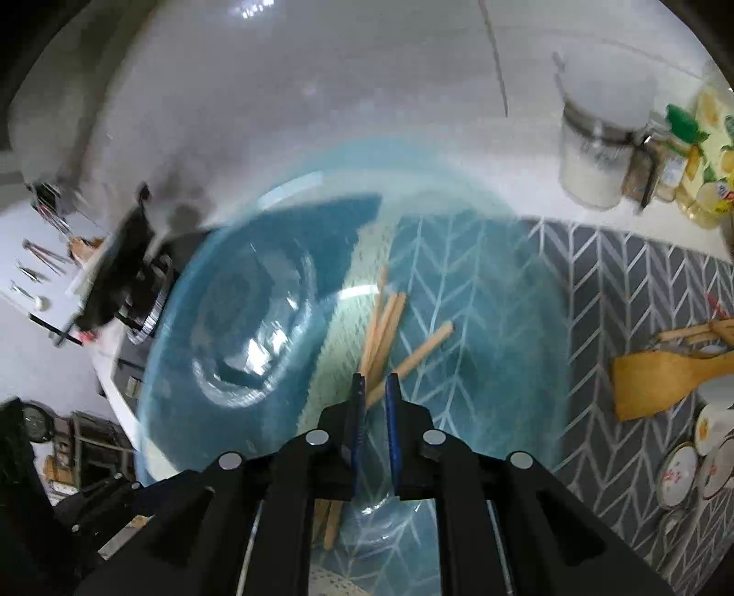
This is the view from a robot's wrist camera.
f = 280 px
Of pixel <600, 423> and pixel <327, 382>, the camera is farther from pixel <327, 382>.
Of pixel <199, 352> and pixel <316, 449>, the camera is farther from pixel <199, 352>.
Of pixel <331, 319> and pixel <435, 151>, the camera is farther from pixel <435, 151>.
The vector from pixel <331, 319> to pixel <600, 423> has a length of 24 cm.
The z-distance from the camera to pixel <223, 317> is 23 cm.
